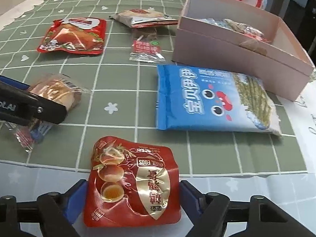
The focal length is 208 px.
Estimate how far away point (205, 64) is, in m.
0.253
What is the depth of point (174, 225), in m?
0.147
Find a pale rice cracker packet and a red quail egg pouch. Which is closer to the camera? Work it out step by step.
Pale rice cracker packet: pixel (144, 16), depth ~ 29.6 cm
Red quail egg pouch: pixel (131, 185), depth ~ 12.4 cm
Depths: 12.4 < 29.6
Answer: red quail egg pouch
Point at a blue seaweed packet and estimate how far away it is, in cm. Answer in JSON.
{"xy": [210, 100], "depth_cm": 20.0}
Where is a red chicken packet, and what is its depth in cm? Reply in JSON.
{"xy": [74, 36], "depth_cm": 28.0}
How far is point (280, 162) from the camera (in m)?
0.179
